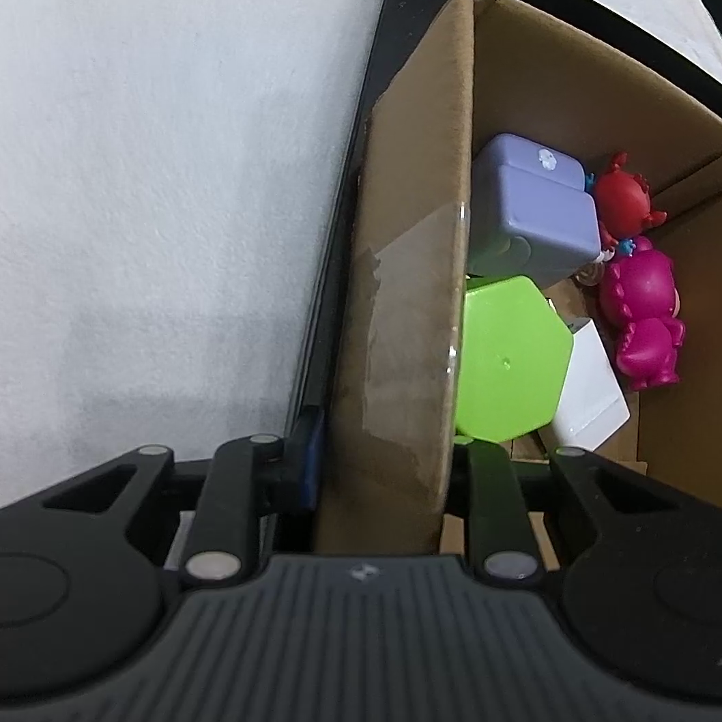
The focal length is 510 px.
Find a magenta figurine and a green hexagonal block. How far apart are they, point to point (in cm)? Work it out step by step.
Magenta figurine: pixel (639, 298), depth ≈ 18.9 cm
Green hexagonal block: pixel (517, 344), depth ≈ 14.2 cm
Difference in the image plane ≈ 7.1 cm
Depth difference = 18.9 - 14.2 = 4.7 cm
Total distance = sqrt(difference in the image plane^2 + depth difference^2) = sqrt(7.1^2 + 4.7^2) = 8.5 cm
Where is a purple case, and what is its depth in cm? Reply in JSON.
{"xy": [532, 211], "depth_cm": 16.5}
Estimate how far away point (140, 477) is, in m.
0.083
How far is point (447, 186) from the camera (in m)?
0.102
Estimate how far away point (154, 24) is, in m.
0.200
